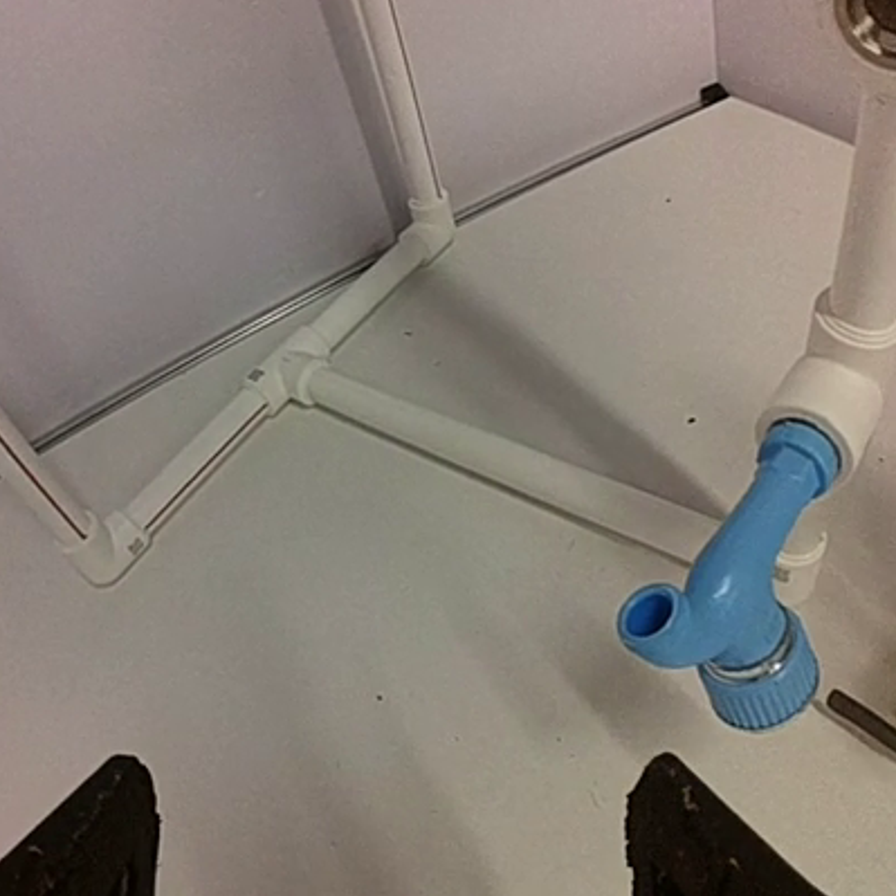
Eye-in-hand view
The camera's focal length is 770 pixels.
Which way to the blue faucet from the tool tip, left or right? right
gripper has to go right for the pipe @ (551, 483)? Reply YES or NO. YES
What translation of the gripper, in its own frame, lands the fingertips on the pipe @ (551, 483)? 8.2 centimetres to the right; 13.3 centimetres down; 29.8 centimetres forward
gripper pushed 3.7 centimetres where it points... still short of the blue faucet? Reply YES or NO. YES
